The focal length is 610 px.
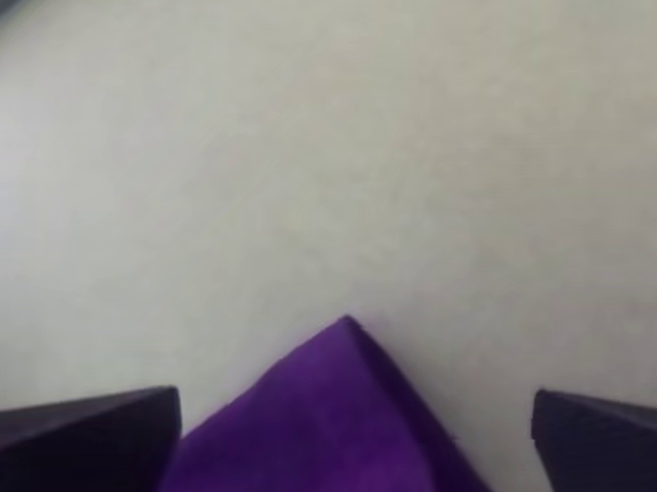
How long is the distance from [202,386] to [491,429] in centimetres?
8.9

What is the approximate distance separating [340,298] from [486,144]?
0.216 feet

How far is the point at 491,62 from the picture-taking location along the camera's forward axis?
19.3 centimetres

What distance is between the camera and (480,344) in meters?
0.162

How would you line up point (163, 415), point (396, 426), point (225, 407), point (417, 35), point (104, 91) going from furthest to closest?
1. point (104, 91)
2. point (417, 35)
3. point (225, 407)
4. point (396, 426)
5. point (163, 415)

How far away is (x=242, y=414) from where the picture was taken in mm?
165

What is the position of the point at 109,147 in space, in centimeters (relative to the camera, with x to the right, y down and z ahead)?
(-9.0, -4.0, 23.4)

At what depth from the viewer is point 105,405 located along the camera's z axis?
0.085 m

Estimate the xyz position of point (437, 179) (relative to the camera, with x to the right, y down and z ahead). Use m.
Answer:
(0.033, -0.021, 0.184)

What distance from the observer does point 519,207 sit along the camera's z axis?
173mm

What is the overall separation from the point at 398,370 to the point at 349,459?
0.030 metres

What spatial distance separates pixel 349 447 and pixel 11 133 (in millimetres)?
221

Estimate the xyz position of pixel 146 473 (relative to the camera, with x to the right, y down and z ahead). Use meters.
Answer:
(-0.031, 0.039, 0.095)

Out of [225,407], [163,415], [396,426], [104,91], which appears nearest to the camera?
[163,415]

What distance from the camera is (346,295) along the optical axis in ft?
0.589

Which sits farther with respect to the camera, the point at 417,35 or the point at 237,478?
the point at 417,35

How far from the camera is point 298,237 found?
0.629 feet

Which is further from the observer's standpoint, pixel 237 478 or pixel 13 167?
pixel 13 167

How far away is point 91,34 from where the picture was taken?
268 millimetres

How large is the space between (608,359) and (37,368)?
0.639ft

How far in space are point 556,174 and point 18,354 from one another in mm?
204

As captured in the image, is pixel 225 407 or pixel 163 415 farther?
pixel 225 407

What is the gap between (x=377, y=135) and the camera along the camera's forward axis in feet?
0.644
